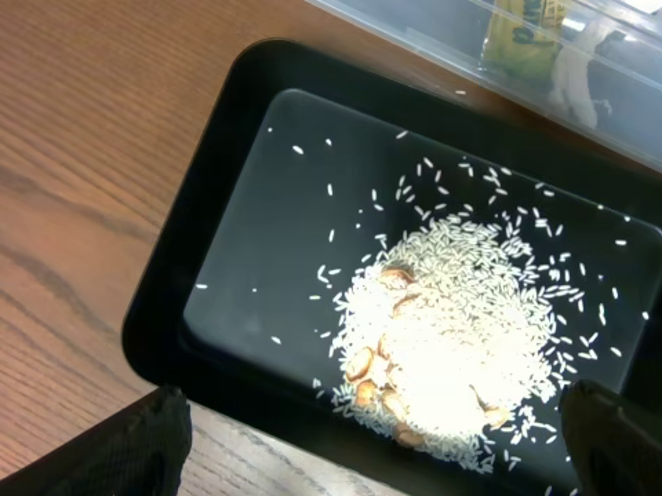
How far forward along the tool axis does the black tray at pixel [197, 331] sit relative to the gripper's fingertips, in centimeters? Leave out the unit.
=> 14.2
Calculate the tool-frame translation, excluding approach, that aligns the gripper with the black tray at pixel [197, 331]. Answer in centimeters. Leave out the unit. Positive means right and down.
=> (-10.1, 8.6)
